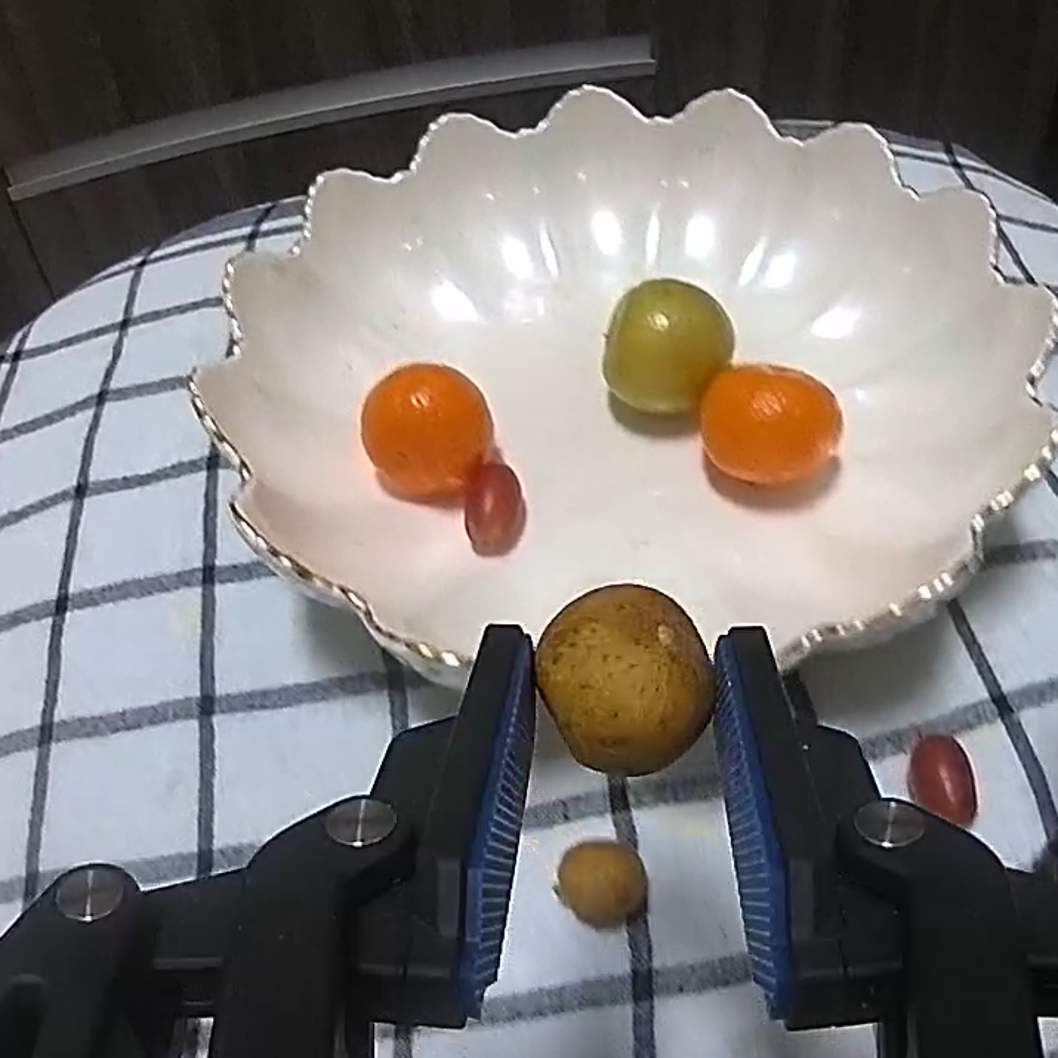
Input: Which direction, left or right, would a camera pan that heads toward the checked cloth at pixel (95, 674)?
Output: left
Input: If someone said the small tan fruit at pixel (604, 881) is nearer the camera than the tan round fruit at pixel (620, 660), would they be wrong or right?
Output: wrong
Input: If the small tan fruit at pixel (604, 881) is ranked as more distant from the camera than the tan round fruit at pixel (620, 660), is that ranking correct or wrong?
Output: correct
